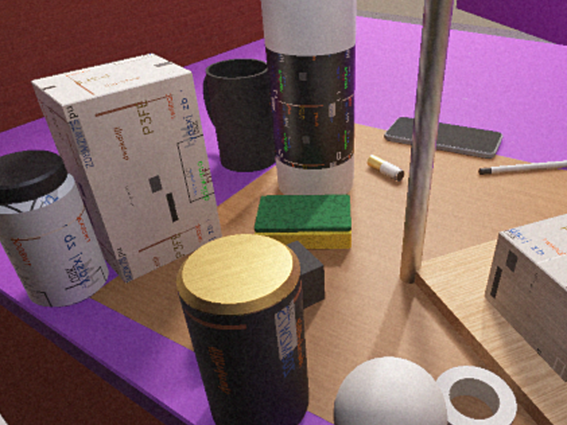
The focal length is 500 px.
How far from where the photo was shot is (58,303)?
42.4cm

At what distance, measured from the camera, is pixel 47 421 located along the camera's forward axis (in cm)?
95.9

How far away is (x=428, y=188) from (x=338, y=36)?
0.174m

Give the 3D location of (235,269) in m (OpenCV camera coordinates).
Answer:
(-0.025, 0.030, 0.265)

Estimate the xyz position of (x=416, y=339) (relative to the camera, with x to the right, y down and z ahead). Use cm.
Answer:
(10.3, 9.8, 36.9)

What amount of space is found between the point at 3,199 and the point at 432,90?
307 mm

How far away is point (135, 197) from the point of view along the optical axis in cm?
42.6

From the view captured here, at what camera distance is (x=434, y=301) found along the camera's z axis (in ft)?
1.303

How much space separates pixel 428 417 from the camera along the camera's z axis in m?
0.252

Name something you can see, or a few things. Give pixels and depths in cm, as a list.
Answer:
- sponge (306,219): 47.0 cm

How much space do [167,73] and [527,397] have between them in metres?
0.355

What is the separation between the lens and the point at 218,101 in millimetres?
575

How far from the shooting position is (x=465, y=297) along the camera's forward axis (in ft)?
1.261

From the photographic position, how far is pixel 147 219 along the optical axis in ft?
1.447

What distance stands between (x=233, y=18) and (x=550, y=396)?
92.6cm
